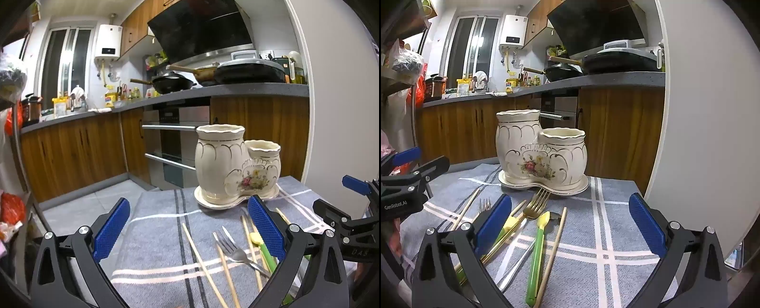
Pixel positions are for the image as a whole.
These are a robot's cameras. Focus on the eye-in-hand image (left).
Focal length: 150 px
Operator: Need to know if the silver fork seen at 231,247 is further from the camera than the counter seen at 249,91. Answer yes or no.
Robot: no
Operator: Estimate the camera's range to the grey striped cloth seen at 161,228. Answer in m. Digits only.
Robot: 0.225
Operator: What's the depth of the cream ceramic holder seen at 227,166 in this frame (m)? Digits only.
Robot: 0.225
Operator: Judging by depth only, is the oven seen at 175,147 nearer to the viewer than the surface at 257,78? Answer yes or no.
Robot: no
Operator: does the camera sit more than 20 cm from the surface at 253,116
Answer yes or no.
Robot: yes
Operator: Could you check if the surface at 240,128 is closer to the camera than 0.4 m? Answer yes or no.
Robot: yes
